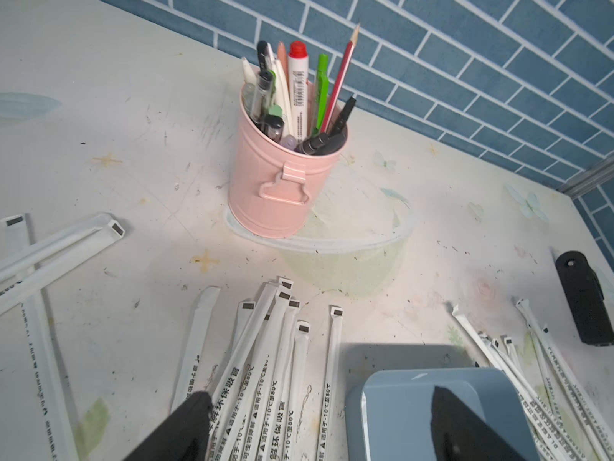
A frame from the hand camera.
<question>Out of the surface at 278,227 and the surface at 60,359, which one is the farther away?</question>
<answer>the surface at 278,227</answer>
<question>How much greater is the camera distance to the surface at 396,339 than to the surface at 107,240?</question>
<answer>The gap is 0.046 m.</answer>
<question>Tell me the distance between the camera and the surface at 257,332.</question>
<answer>Somewhere near 0.233 m.</answer>
